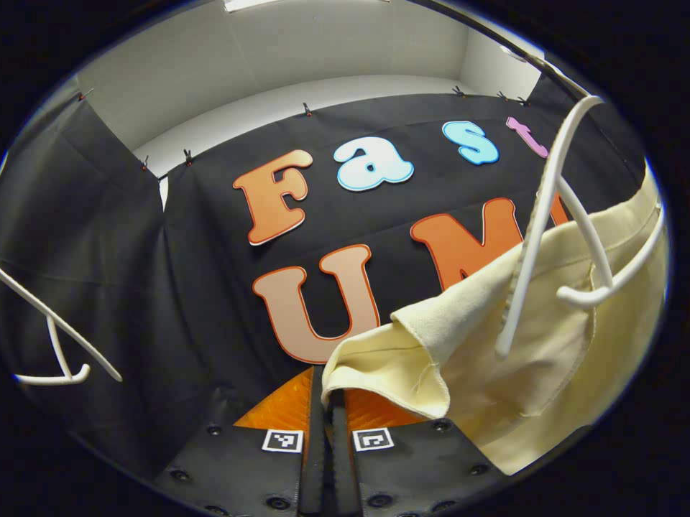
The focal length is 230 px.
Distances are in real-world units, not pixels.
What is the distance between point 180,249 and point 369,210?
642 mm

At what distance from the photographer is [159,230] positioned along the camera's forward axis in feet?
2.116

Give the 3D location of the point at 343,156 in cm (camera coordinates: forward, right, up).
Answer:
(66.2, 0.3, 36.7)

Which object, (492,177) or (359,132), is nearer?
(492,177)

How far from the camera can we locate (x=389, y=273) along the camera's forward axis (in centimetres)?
53.7

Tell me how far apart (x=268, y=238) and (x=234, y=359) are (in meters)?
0.419

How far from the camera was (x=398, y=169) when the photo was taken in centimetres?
60.9

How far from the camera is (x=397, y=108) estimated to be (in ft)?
2.209

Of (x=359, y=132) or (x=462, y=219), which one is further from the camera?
(x=359, y=132)

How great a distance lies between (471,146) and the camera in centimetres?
56.4

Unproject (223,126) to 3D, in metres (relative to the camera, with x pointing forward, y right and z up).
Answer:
(0.989, -0.677, 0.880)

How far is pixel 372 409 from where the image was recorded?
89mm

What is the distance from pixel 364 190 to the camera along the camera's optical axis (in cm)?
61.4

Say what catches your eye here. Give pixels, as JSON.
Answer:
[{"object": "cream garment", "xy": [512, 345]}]

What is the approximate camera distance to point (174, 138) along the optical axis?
0.976 m

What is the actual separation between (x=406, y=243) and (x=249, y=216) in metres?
0.466

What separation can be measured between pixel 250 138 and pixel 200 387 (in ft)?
3.364
